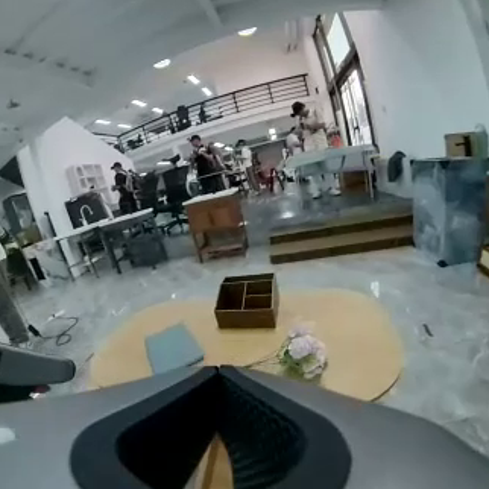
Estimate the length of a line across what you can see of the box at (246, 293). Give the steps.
True span ~ 17.2 cm
Opposite edges: (246, 275), (246, 327)
Span in pixels = 327 - 275 = 52 px
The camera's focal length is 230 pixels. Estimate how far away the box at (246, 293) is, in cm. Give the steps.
Distance from the camera = focal length * true span / span in pixels = 230 * 17.2 / 52 = 76.1 cm
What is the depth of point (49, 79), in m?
2.014
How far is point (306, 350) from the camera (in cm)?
44.4
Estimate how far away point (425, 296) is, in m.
1.134
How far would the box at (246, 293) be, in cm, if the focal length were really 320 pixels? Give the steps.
Distance from the camera = focal length * true span / span in pixels = 320 * 17.2 / 52 = 105.8 cm
